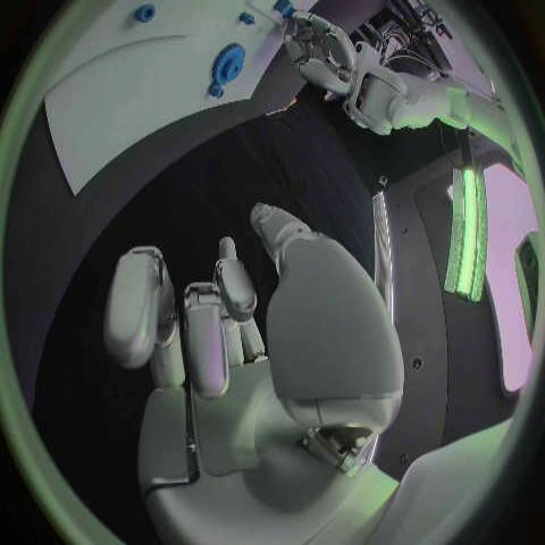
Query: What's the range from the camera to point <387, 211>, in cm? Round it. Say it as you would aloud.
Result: Two hundred seven centimetres.
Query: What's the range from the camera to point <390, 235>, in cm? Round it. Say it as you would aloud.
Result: One hundred ninety-one centimetres.
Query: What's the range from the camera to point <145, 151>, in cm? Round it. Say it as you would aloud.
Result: Fifteen centimetres.
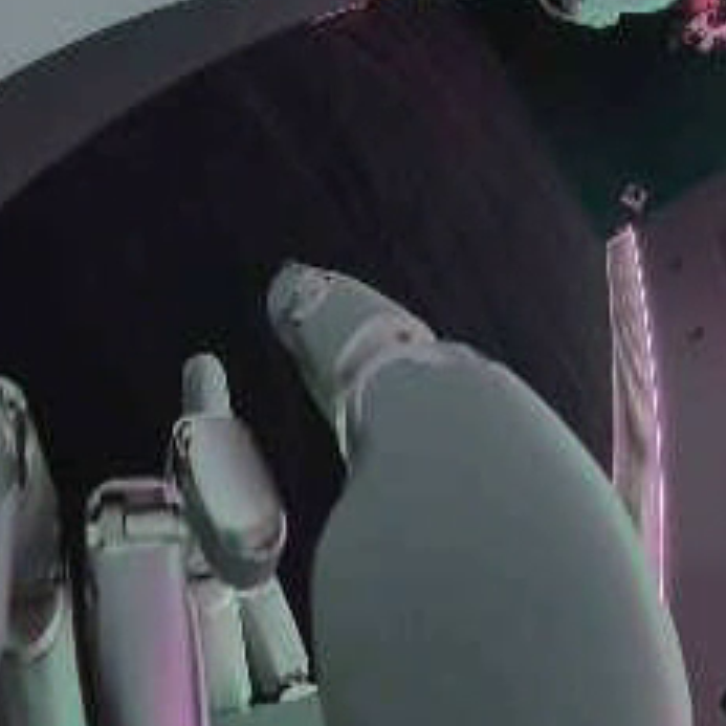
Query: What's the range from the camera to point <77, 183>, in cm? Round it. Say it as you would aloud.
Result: Twenty-seven centimetres.
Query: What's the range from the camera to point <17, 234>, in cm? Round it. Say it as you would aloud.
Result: Twenty-three centimetres.
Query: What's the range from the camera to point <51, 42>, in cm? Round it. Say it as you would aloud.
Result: Seventeen centimetres.
